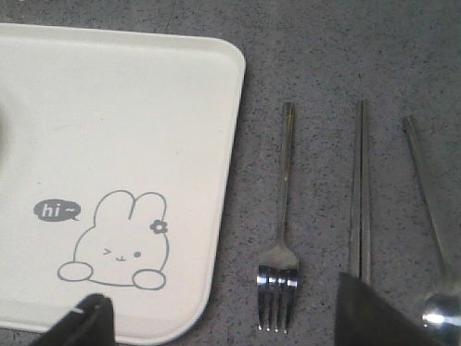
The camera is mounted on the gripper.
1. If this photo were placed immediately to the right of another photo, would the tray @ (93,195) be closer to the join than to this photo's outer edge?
yes
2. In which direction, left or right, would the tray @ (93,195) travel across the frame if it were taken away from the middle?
left
